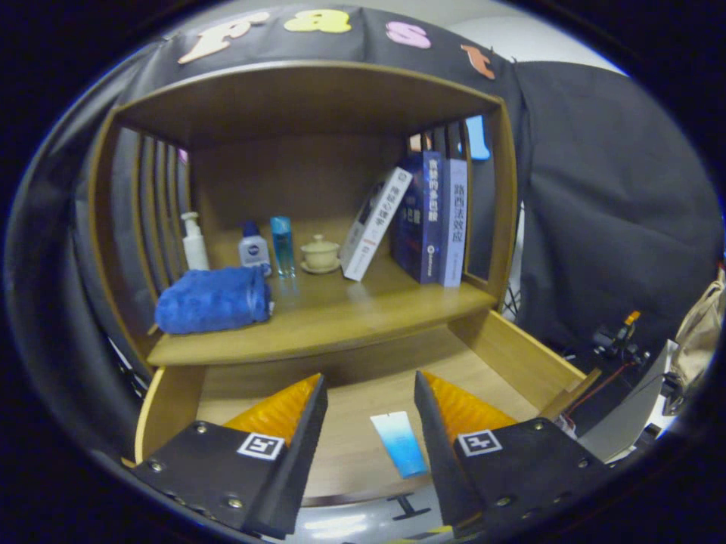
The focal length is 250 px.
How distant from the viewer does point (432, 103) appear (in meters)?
0.314

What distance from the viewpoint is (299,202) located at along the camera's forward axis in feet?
1.772

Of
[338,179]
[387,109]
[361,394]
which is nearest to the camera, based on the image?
[361,394]

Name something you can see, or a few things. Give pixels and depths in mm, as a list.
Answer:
- small blue tube [398,444]: 213 mm
- drawer [525,355]: 266 mm

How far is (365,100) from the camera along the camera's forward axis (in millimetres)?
312

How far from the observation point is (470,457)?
0.047 metres

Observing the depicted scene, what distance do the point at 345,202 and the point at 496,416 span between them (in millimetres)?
573

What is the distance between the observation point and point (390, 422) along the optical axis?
0.249 meters

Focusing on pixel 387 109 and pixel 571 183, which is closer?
pixel 387 109

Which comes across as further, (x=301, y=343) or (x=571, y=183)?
(x=571, y=183)

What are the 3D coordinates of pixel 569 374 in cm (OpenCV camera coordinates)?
(24.4, 13.7, 19.1)

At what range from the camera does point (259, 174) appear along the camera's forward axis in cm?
48.8

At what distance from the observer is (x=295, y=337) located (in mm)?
283

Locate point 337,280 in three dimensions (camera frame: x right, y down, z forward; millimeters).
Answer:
(-49, 19, 472)

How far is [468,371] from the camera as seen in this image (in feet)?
1.091

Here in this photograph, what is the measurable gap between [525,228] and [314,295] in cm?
105.3

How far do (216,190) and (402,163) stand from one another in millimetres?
412

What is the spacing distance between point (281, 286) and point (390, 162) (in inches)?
17.16
